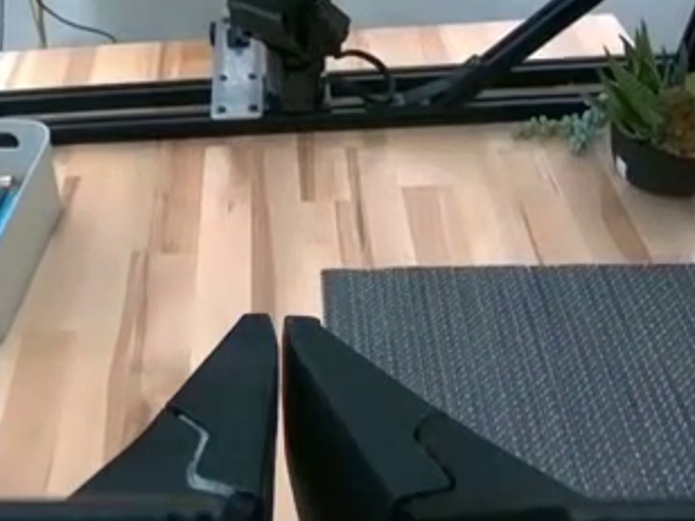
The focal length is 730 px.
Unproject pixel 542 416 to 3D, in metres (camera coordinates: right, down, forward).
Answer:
(0.123, 0.100, 0.513)

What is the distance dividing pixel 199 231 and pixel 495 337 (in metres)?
0.248

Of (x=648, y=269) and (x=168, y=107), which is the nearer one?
(x=648, y=269)

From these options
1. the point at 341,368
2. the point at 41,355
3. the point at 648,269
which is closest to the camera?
the point at 341,368

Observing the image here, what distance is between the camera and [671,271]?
1.976 feet

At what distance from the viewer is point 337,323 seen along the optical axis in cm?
55.5

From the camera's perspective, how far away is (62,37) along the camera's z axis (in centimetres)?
237.8

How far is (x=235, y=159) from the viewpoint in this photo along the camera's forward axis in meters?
0.675

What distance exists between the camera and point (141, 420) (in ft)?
1.609

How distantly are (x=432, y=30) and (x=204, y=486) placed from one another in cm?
80.8

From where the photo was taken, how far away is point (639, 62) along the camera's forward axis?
24.49 inches

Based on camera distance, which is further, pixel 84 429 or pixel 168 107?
pixel 168 107

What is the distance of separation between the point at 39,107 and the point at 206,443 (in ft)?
2.406

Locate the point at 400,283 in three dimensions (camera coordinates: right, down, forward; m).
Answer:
(0.038, 0.017, 0.583)

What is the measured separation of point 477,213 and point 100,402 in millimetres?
342

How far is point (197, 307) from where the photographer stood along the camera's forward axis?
55.8 centimetres

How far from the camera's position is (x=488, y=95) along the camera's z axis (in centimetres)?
72.4

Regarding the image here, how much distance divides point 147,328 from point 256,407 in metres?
0.489

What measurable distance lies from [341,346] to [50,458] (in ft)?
1.430

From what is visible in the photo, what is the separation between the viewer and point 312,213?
0.632 metres

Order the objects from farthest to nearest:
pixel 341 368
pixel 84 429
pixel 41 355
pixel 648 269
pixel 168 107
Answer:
pixel 168 107 → pixel 648 269 → pixel 41 355 → pixel 84 429 → pixel 341 368

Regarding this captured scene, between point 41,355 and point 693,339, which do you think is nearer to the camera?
point 41,355

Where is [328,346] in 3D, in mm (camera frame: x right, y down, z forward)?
(-3, 11, 95)
